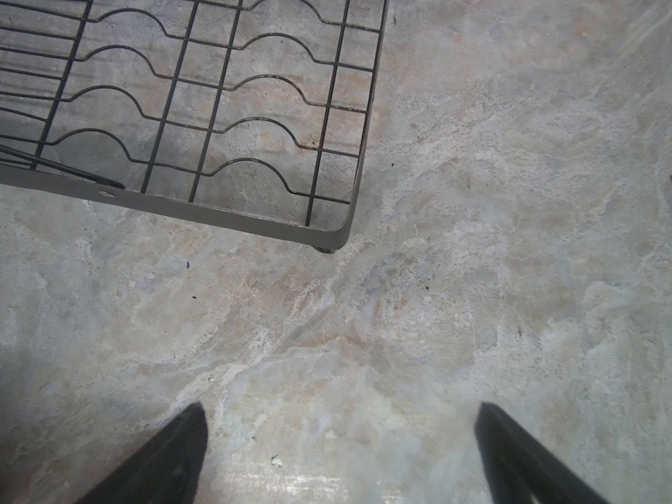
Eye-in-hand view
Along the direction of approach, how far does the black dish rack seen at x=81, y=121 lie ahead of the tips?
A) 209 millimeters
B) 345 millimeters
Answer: A
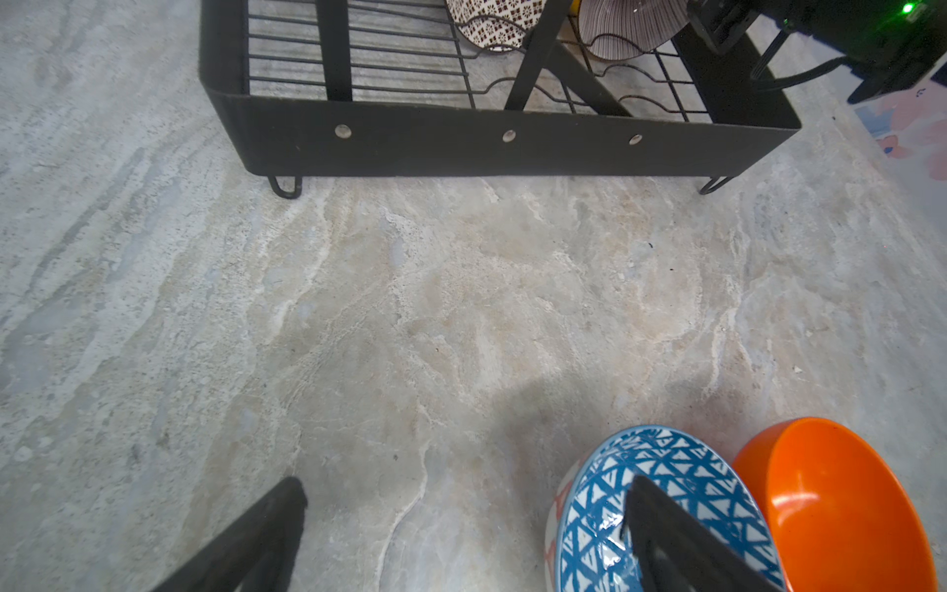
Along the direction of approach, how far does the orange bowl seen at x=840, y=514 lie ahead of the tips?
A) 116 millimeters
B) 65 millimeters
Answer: B
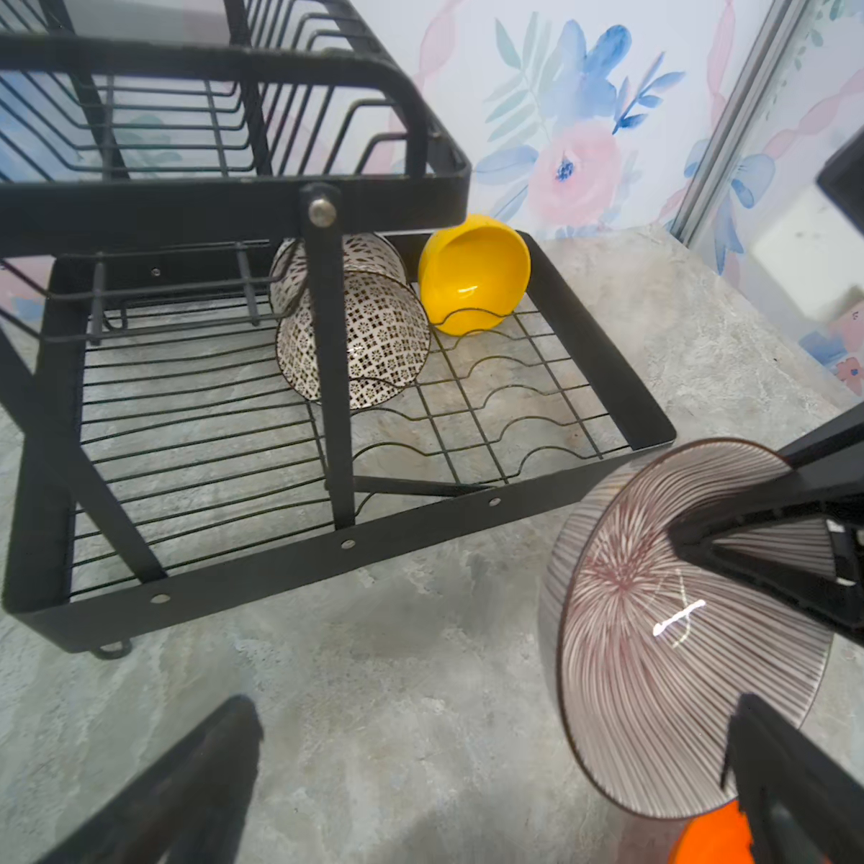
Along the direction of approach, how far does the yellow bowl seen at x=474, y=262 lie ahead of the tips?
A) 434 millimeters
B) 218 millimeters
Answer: A
